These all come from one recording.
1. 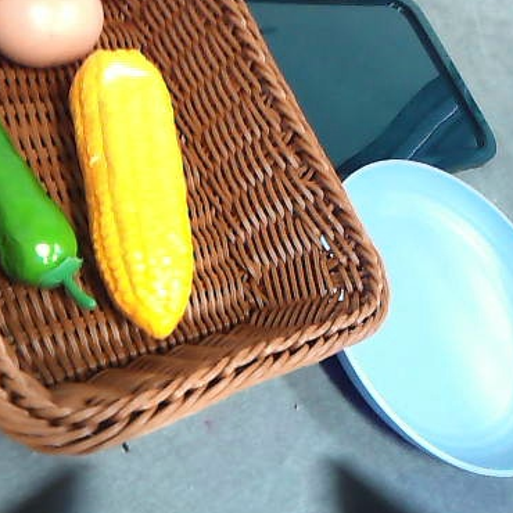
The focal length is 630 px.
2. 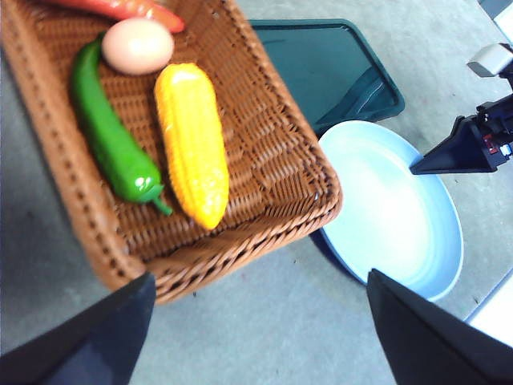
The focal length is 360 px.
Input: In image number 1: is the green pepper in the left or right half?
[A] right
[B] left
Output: B
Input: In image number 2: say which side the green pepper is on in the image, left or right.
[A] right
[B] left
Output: B
